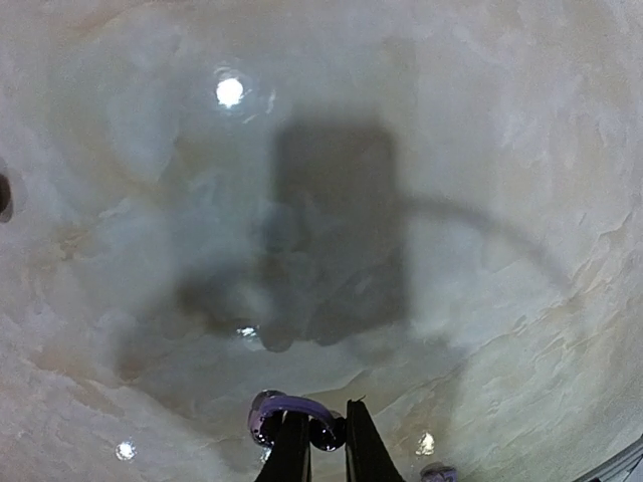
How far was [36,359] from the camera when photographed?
0.350 ft

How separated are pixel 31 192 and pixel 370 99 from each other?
0.388 ft

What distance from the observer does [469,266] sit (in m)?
0.116

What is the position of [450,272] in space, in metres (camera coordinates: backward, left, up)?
(-0.116, -0.045, -0.012)

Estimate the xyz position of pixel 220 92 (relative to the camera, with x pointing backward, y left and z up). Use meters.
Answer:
(-0.090, 0.029, 0.042)

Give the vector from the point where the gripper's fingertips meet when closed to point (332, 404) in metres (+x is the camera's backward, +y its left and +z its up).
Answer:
(-0.034, -0.002, -0.014)

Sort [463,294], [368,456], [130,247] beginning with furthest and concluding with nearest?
[463,294], [130,247], [368,456]

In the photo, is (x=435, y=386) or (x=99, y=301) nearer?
(x=99, y=301)

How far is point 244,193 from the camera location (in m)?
0.099

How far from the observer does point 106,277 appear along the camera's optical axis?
101 mm

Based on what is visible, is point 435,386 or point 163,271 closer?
point 163,271

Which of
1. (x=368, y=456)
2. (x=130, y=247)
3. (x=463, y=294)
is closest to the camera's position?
(x=368, y=456)

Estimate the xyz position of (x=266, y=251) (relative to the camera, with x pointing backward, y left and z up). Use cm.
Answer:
(-10.5, 1.7, -0.4)

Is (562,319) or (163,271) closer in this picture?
(163,271)

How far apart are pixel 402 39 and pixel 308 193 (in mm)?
56

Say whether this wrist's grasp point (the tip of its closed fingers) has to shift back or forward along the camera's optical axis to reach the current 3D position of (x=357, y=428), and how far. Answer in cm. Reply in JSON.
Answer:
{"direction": "back", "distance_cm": 1.8}

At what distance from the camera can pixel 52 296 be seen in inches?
3.94

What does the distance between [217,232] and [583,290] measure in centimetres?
16.1

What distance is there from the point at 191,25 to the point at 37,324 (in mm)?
126

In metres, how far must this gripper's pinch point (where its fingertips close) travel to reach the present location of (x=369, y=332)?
0.036

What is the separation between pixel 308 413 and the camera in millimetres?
83

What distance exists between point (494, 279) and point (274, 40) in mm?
113

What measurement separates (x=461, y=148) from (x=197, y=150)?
0.271 ft

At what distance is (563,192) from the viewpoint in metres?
0.113

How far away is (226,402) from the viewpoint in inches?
4.77

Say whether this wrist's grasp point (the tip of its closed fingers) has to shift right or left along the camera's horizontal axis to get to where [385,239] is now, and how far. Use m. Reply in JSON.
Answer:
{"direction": "right", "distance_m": 0.019}

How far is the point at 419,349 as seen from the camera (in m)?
0.125
